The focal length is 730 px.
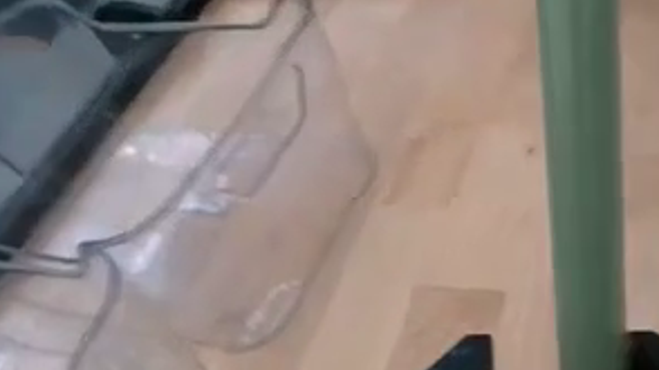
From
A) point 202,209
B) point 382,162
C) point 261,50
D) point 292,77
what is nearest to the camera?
point 202,209

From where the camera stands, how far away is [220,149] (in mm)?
330

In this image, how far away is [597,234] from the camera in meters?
0.079

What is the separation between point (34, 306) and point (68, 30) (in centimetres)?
24.8

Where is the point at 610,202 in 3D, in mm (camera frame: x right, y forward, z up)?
(32, 78, -2)

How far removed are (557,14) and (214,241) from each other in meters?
0.281

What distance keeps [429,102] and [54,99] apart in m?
0.301

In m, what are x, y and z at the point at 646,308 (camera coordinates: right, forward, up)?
(0.138, 0.296, -0.053)

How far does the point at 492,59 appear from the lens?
46.1 cm

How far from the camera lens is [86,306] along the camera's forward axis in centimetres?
46.6

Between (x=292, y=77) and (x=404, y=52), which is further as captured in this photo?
(x=404, y=52)

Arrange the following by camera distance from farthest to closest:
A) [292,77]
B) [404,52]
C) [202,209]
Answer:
[404,52], [292,77], [202,209]

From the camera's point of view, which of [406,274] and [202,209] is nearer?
[202,209]

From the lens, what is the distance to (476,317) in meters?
0.334

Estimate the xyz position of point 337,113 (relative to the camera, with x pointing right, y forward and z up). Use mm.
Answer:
(6, 406, 38)

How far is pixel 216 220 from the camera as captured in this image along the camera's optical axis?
1.115 feet

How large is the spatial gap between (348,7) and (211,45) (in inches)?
4.66

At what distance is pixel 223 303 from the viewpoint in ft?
1.240

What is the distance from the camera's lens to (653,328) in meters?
0.288

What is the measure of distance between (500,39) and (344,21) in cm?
14.0

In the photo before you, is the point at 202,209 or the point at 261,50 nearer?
the point at 202,209

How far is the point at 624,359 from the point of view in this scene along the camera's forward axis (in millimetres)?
86

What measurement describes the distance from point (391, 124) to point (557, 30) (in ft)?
1.264
